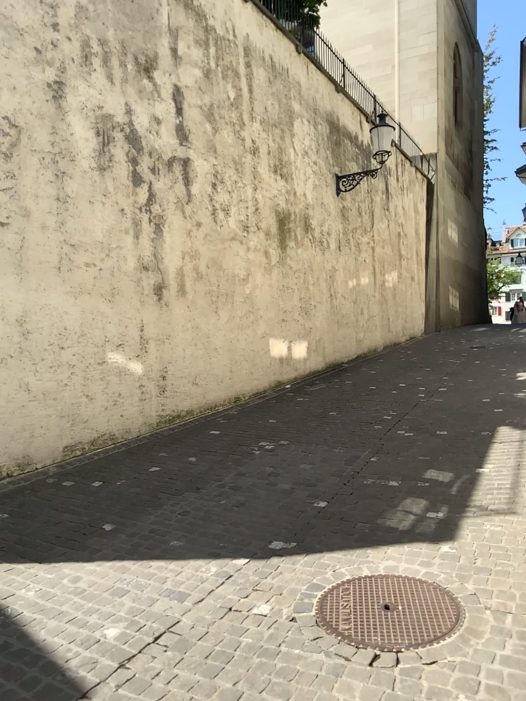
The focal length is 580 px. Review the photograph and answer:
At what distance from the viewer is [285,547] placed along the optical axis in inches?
149

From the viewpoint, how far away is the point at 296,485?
4.83m

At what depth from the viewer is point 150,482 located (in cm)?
491

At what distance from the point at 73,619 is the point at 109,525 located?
3.92 feet

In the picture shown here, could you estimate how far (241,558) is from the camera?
365 cm

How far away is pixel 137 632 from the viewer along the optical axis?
2.81 meters

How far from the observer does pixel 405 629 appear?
108 inches

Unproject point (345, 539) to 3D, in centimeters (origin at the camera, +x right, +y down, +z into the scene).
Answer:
(53, 126, 384)

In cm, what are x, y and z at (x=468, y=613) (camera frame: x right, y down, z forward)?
(100, 130, 285)

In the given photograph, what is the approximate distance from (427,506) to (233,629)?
1951 millimetres

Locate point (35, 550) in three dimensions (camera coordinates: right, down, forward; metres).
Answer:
(-1.44, 1.27, 3.67)

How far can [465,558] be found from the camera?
3.47 metres

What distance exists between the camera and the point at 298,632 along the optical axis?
9.07ft

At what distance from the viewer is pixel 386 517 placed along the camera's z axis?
4105mm
